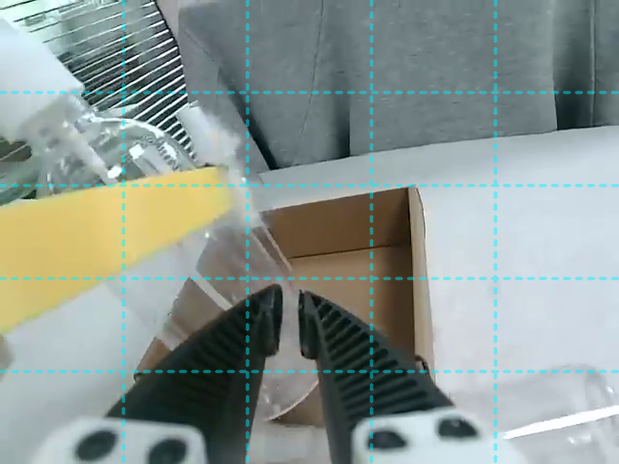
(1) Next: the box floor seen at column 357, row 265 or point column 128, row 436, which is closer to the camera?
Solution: point column 128, row 436
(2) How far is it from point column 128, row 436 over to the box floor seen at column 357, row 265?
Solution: about 28.7 centimeters
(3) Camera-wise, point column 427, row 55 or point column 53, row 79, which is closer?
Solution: point column 53, row 79
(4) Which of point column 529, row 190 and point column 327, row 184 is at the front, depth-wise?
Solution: point column 529, row 190
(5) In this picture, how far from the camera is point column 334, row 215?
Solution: about 35.1 centimeters
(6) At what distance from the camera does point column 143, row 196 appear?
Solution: about 9.9 centimeters
